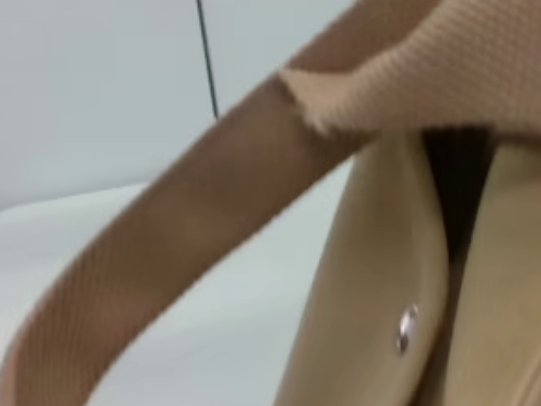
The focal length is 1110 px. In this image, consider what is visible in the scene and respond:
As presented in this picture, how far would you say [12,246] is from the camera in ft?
2.745

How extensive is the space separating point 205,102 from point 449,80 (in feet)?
2.436

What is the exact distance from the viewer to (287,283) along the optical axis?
2.398ft

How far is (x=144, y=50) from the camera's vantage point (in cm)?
87.2

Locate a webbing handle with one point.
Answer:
(246,172)

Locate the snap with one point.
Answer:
(407,329)

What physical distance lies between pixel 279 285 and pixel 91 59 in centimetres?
25.5

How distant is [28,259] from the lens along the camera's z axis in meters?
0.813

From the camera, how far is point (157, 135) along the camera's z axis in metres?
0.900

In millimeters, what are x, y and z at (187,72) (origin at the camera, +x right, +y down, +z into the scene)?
(-65, -103, 886)

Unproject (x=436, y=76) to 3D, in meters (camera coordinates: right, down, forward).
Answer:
(0.025, -0.019, 0.164)

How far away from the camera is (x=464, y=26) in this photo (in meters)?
0.163

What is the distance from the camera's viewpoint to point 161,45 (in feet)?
2.866

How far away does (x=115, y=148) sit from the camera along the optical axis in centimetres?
89.7

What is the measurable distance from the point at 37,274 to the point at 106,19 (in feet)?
0.665

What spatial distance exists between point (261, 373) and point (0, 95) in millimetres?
347
